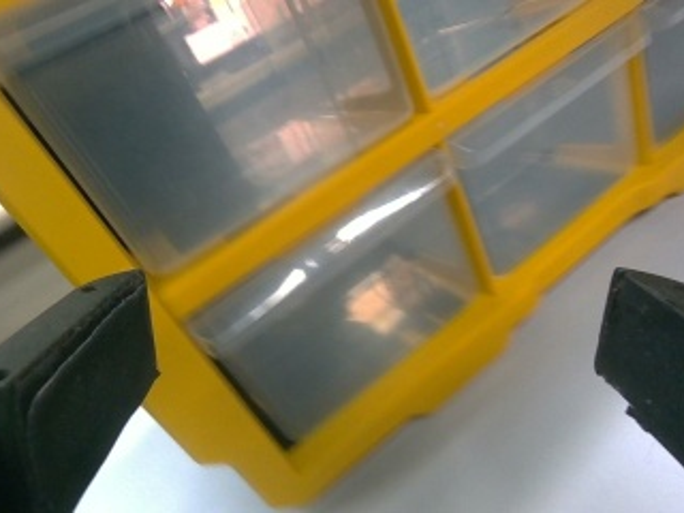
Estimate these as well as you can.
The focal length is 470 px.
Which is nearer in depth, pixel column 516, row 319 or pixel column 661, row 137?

Pixel column 516, row 319.

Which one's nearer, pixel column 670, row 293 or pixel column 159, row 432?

Pixel column 670, row 293.

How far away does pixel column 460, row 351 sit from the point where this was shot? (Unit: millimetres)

212 millimetres.

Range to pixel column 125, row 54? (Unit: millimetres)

124 millimetres.

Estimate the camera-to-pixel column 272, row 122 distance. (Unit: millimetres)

154 millimetres.

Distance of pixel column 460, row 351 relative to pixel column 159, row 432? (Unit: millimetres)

191 millimetres.

